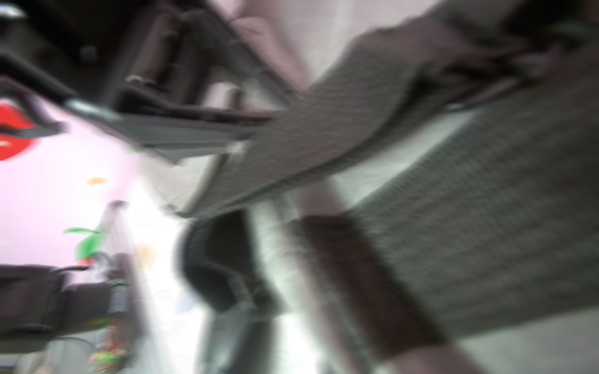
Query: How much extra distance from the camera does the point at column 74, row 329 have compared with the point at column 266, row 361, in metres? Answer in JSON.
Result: {"result_m": 0.21}
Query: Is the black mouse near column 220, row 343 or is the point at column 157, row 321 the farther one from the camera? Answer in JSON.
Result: {"result": "point at column 157, row 321"}
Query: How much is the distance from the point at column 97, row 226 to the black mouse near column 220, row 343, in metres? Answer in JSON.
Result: {"result_m": 0.61}
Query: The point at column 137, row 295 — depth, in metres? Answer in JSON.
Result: {"result_m": 0.33}
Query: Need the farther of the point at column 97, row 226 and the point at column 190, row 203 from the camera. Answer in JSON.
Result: {"result": "point at column 97, row 226"}
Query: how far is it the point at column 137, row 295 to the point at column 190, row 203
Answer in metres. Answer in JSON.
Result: {"result_m": 0.20}
